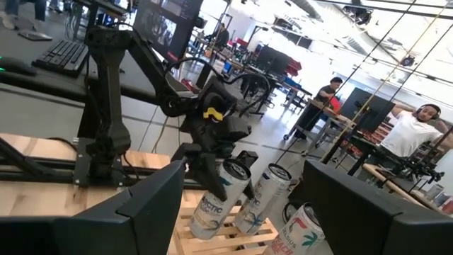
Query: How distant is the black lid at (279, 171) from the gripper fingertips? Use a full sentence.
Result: The separation between the fingertips and the black lid at (279, 171) measures 0.372 m.
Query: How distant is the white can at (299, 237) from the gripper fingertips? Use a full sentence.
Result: The separation between the fingertips and the white can at (299, 237) measures 0.326 m.
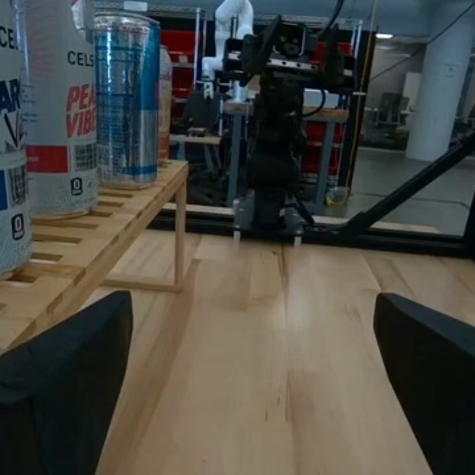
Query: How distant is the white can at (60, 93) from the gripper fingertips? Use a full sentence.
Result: The separation between the fingertips and the white can at (60, 93) measures 0.206 m.
